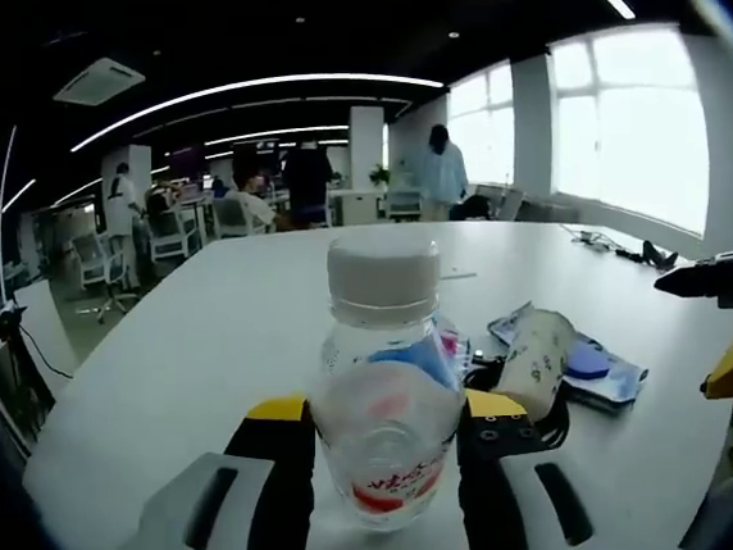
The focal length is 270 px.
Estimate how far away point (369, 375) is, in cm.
7.9
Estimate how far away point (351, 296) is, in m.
0.075
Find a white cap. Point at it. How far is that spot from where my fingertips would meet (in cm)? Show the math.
Where the fingertips would meet: pixel (371, 385), depth: about 12.4 cm
White cap: pixel (382, 271), depth: about 7.0 cm
Forward = object depth - fingertip depth = 7.0 - 12.4 = -5.4 cm
Right of the fingertips: about 0.4 cm
Down from the fingertips: about -5.3 cm
Distance = sqrt(forward^2 + right^2 + down^2) = sqrt((-5.4)^2 + 0.4^2 + (-5.3)^2) = 7.6 cm
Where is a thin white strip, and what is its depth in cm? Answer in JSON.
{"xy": [303, 76], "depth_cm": 296.1}
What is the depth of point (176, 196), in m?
2.108
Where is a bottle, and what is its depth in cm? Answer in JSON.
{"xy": [388, 392], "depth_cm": 7.9}
